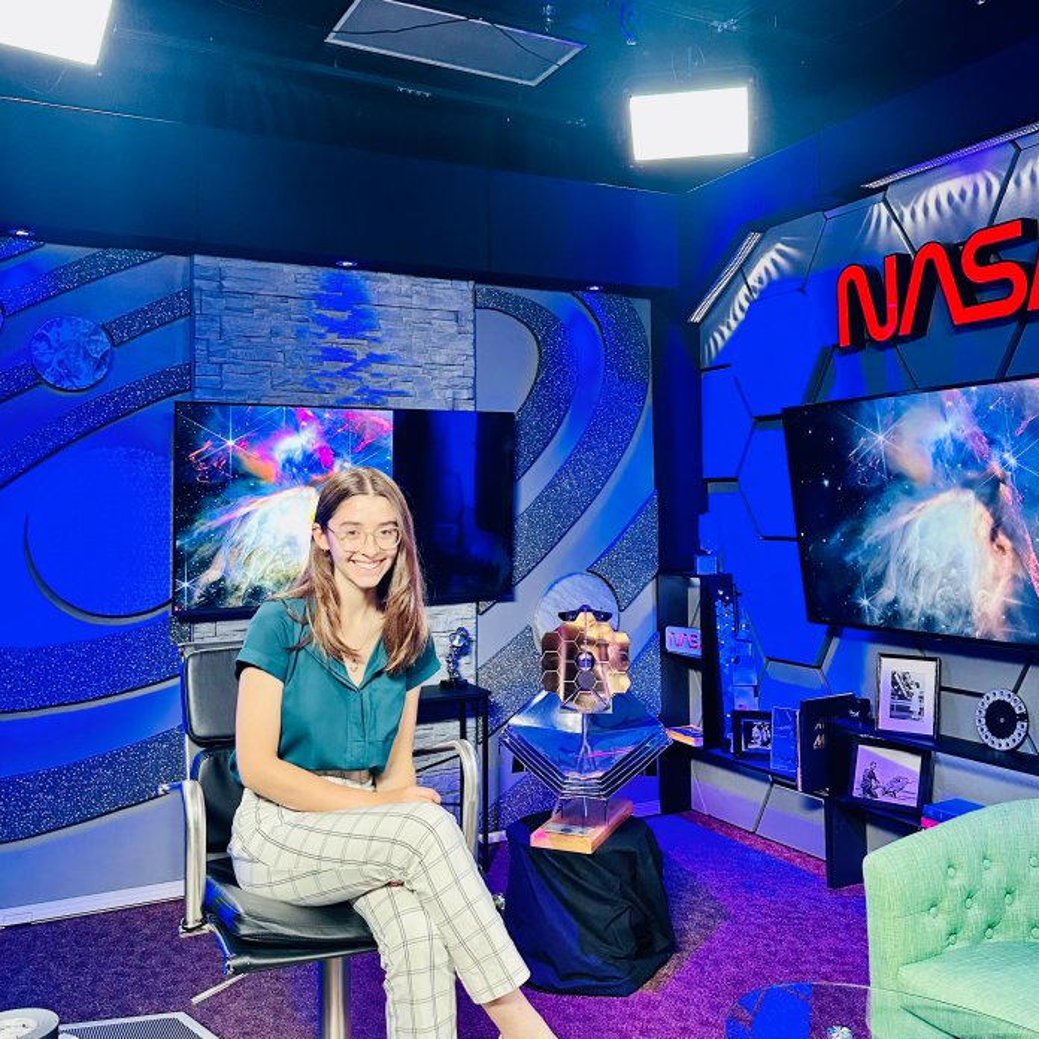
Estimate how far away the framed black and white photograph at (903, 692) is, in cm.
424.6
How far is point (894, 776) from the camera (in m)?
4.102
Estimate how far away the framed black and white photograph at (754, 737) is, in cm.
498.0
